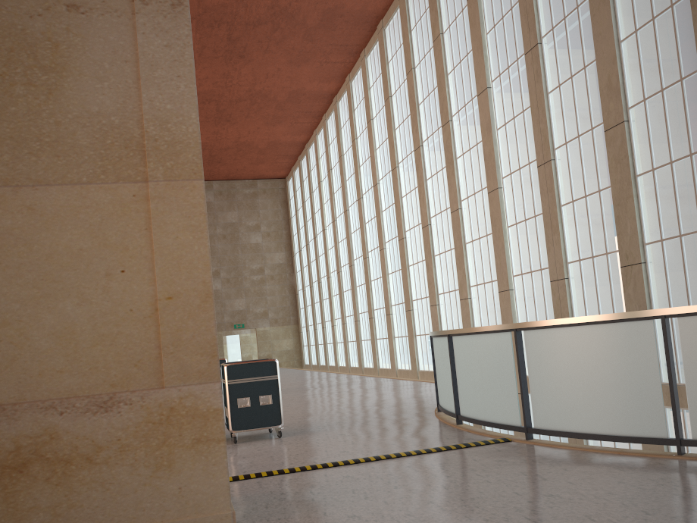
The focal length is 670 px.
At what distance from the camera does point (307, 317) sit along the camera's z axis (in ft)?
189

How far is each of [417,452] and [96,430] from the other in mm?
4907

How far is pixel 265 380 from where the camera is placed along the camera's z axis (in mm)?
12860

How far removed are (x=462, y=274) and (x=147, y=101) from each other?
2047cm

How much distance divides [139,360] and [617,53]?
14770 millimetres

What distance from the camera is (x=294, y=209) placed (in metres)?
60.5

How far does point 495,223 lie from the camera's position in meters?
23.3

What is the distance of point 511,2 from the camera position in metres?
21.8

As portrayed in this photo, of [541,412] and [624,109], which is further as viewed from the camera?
[624,109]

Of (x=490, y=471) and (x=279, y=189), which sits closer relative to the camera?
(x=490, y=471)

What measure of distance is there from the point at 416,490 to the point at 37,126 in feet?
17.9

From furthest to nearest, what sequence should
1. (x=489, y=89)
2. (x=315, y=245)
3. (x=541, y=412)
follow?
(x=315, y=245)
(x=489, y=89)
(x=541, y=412)

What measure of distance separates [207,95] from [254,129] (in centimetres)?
733

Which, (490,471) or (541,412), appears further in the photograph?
(541,412)

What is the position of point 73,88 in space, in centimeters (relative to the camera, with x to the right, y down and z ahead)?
(-272, -171, 677)

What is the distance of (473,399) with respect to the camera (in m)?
11.3

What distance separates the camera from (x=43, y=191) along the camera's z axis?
656 cm

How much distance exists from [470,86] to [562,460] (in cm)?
1911

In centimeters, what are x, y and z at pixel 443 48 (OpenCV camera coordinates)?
(375, -835, 2699)

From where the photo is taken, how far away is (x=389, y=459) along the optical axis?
9.43m

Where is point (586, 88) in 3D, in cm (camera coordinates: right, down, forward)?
(637, -461, 1822)

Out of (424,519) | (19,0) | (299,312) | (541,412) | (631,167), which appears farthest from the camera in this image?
(299,312)

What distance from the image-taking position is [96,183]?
6.69 metres
